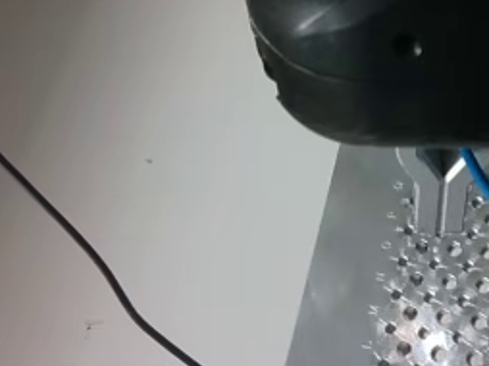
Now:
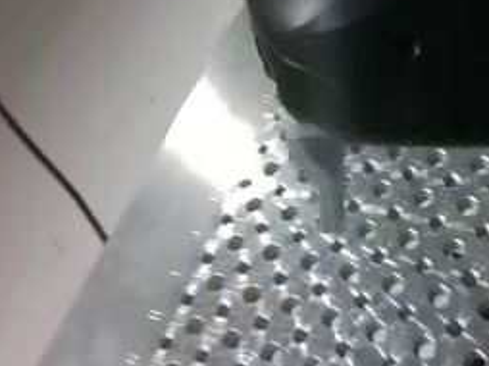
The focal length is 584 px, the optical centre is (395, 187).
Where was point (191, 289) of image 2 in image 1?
out of view
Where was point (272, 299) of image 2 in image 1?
out of view
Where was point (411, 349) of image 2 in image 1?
out of view
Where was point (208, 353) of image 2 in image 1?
out of view
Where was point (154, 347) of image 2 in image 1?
out of view
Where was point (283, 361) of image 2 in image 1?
out of view
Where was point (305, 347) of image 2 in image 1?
out of view
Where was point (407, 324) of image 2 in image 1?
out of view
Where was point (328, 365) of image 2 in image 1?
out of view
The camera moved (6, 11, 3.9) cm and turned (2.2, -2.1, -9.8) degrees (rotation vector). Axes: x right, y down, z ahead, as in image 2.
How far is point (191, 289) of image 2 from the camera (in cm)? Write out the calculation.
Same point in image 1: out of view, so can't triangulate
Estimated depth: about 25.8 cm
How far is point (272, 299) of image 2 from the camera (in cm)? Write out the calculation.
Same point in image 1: out of view, so can't triangulate
Estimated depth: about 24.4 cm
